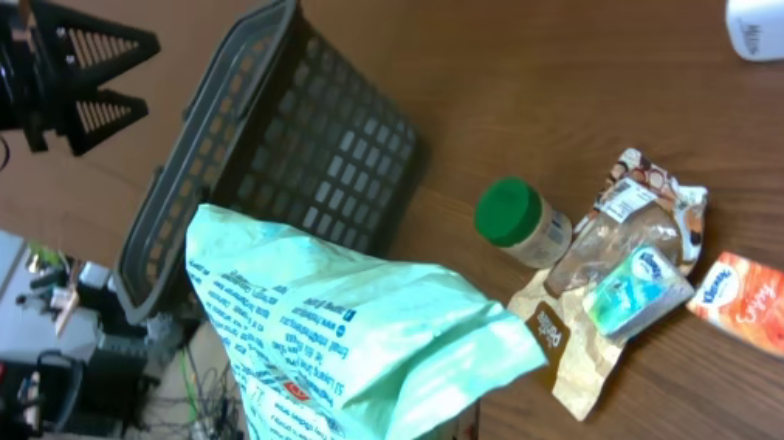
Should the small orange box at pixel [763, 302] go left or right if it is to be horizontally centred in this photo?
=> left
To place the small teal pack at the horizontal centre of the image, should we move it left or right?
=> left
Is the gripper opening of 0.02 meters too narrow to fit around the small teal pack? Yes or no?
=> yes
